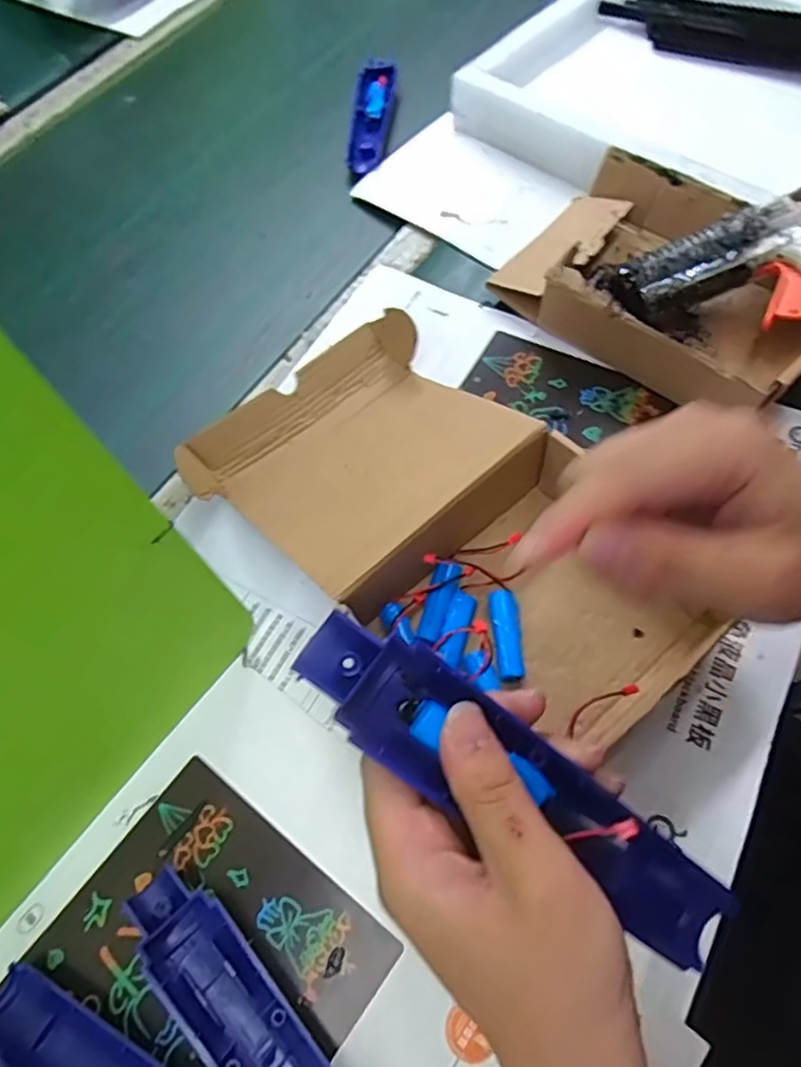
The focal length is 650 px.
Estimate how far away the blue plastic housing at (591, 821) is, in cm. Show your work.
Opposite edges: (313, 639), (704, 931)
Actual span ≈ 16.7 cm
Span in pixels = √((704 − 313)² + (931 − 639)²) = 488 px
Depth = focal length × actual span ÷ span in pixels = 650 × 16.7 ÷ 488 = 22.2 cm
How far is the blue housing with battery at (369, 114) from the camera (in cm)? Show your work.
Opposite edges: (378, 61), (363, 177)
Actual span ≈ 11.1 cm
Span in pixels = √((378 − 363)² + (177 − 61)²) = 117 px
Depth = focal length × actual span ÷ span in pixels = 650 × 11.1 ÷ 117 = 61.7 cm
